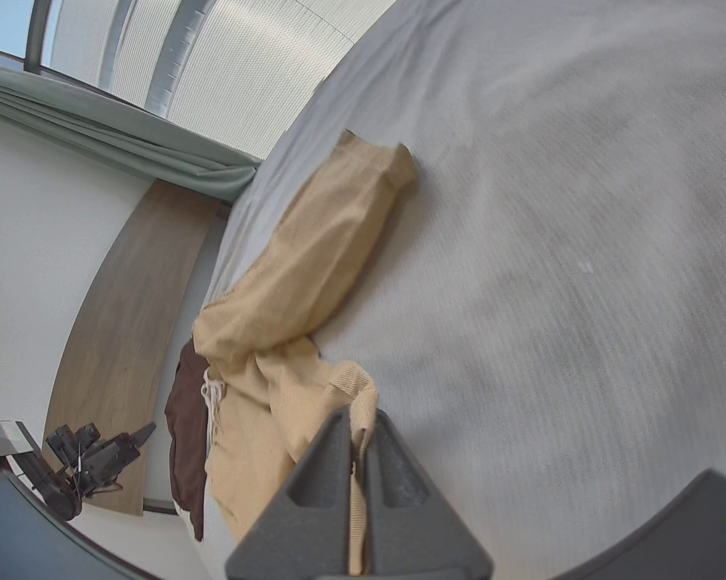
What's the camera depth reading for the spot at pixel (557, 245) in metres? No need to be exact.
Roughly 0.09 meters.
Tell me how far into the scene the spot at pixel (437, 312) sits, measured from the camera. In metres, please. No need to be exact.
That's 0.13 meters.
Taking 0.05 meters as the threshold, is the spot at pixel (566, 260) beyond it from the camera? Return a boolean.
True
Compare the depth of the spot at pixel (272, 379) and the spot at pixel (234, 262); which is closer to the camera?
Looks like the spot at pixel (272, 379).
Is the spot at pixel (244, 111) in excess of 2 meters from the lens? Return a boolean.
False
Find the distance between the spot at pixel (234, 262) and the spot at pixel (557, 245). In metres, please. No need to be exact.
Best guess: 0.67 meters.
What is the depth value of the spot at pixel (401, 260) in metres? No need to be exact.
It's roughly 0.17 meters from the lens.
